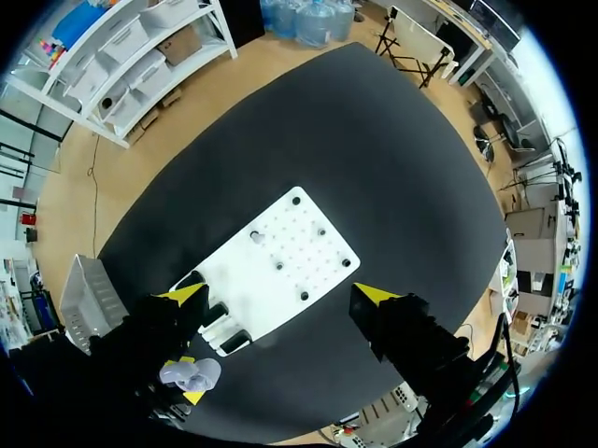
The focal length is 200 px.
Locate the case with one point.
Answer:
(191, 375)

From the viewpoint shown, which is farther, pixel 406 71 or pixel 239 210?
pixel 406 71

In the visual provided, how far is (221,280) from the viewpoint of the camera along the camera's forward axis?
0.961 ft

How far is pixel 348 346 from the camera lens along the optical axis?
280mm

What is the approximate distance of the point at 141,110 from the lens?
1005 millimetres

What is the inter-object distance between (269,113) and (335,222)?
22.2 cm

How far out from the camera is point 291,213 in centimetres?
29.6

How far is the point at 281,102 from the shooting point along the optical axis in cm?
31.7

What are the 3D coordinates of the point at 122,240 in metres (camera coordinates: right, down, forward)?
(-0.354, 0.049, 0.317)

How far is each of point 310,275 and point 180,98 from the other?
1589mm

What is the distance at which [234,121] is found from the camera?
320 mm

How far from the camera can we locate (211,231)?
1.012 ft

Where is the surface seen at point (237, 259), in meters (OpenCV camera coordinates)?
(-0.075, 0.066, 0.295)

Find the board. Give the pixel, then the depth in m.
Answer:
(291, 257), 0.291 m

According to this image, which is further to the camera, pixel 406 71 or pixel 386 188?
pixel 406 71

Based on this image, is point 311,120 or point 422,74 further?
point 422,74

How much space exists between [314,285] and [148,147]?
1.54m

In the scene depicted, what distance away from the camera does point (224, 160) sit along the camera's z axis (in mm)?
316

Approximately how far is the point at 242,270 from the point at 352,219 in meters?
0.19
